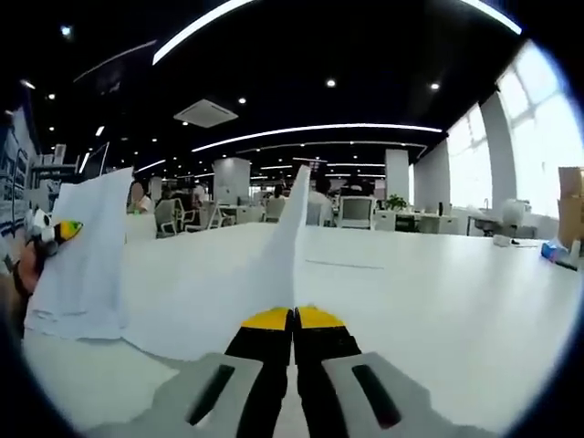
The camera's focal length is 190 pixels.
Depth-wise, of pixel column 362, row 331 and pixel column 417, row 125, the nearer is pixel column 362, row 331.
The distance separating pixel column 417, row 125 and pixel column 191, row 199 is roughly 5.54 metres.
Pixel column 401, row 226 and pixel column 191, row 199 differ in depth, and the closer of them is pixel column 401, row 226.
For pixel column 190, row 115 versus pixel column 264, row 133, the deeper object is pixel column 264, row 133.
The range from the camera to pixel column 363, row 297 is 0.27 metres.
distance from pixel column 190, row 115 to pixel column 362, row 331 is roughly 3.92 metres
